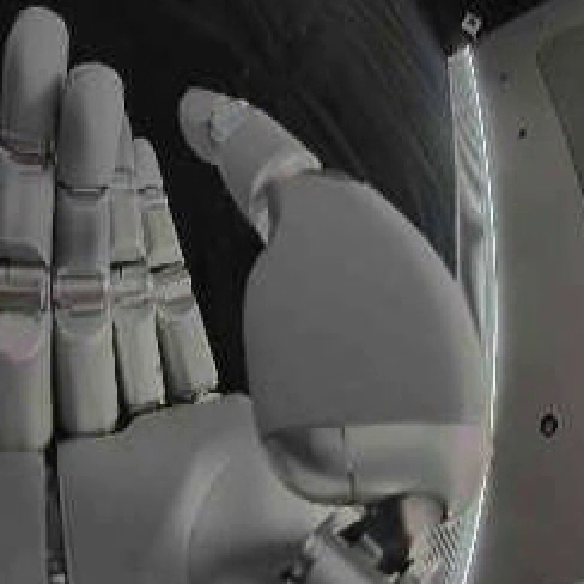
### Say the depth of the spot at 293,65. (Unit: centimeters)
Its depth is about 92.2 centimeters.

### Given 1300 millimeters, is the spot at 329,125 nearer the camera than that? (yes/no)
yes

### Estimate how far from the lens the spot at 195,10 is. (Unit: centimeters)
I'd estimate 66.0 centimeters.

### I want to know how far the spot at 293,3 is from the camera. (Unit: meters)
Its depth is about 0.960 meters.

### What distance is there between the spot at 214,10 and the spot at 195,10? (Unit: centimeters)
approx 6.8 centimeters

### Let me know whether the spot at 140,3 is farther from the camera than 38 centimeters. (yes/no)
yes

